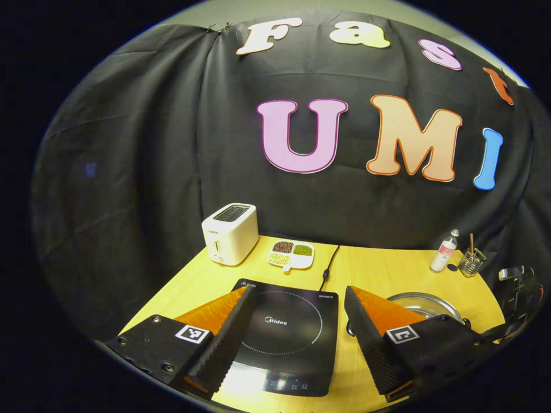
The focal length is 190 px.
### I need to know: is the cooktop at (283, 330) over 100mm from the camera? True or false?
True.

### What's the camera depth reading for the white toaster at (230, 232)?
489mm.

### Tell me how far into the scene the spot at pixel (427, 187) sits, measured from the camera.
459mm.

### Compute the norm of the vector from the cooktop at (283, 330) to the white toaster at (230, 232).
311mm.

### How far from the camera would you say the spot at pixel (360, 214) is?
576mm.

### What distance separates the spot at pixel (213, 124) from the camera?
613mm.

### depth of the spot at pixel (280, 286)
402mm.

